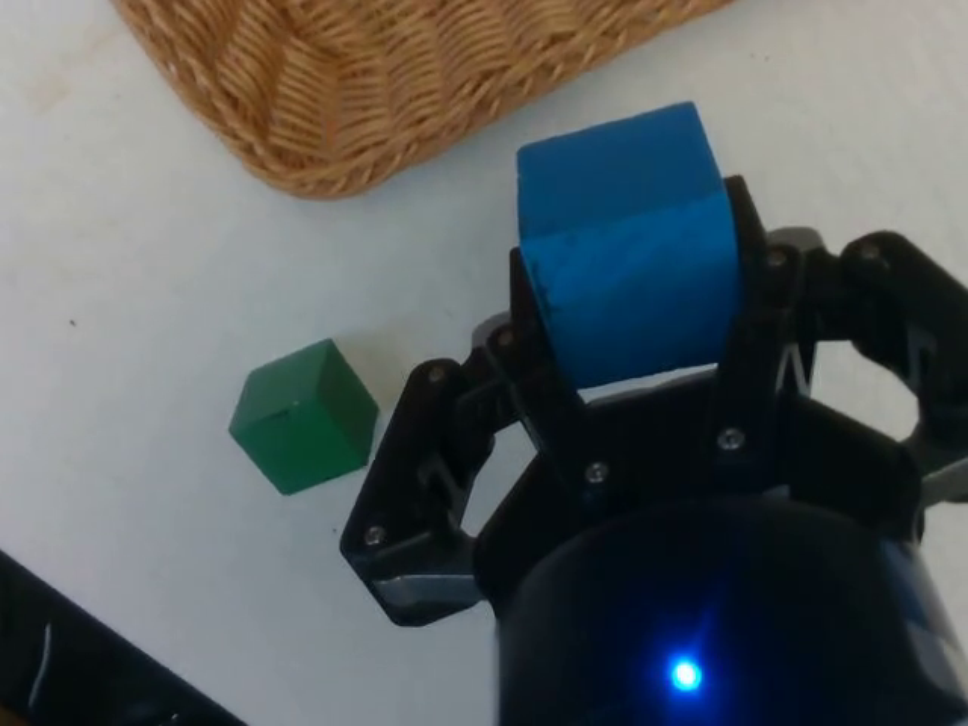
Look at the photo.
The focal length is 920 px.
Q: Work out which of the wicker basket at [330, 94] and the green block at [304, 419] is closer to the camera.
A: wicker basket
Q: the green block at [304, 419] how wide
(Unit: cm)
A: 7.1
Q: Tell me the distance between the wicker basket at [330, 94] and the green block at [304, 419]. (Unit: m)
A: 0.151
